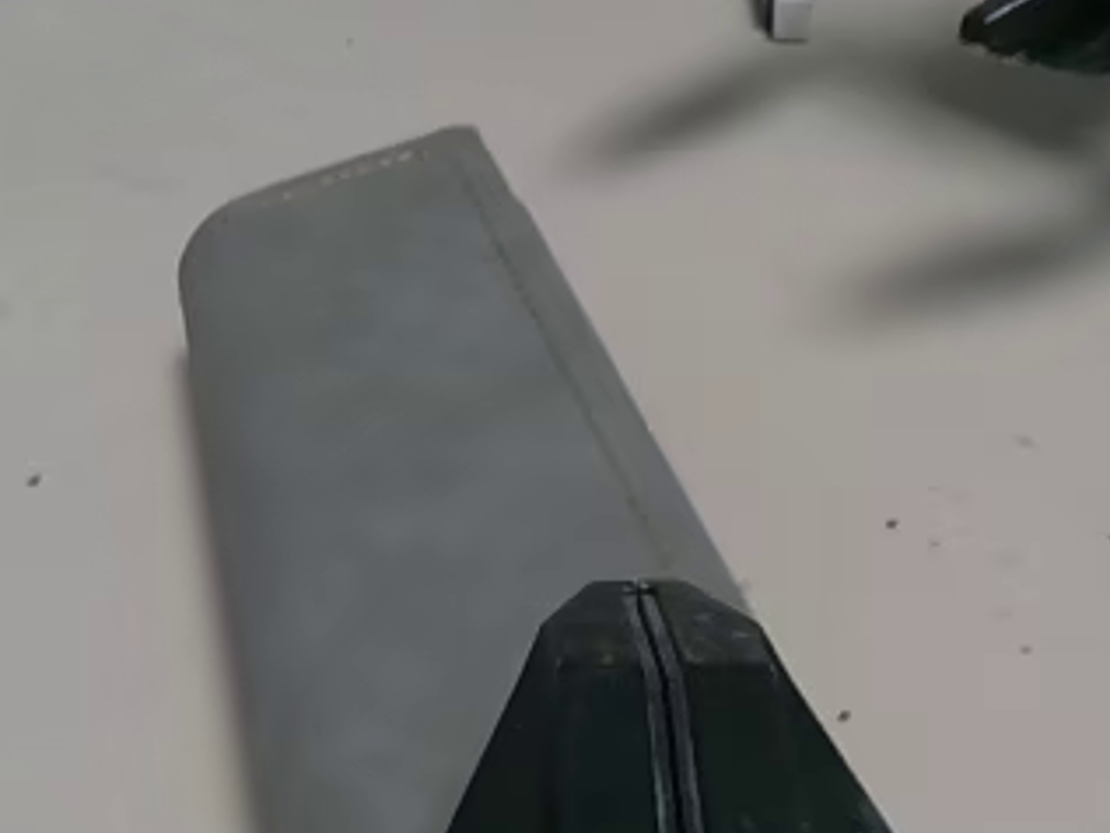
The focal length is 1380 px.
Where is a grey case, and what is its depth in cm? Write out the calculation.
Pixel: (432, 456)
Edge pixels: (231, 644), (718, 561)
Span in the image = √((718 - 231)² + (644 - 561)²) = 494 px
Real span ≈ 5.8 cm
Depth = focal length × real span / span in the image = 1380 × 5.8 / 494 = 16.2 cm
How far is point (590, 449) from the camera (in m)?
0.165
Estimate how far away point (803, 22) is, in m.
0.337
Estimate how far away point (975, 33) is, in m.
0.198
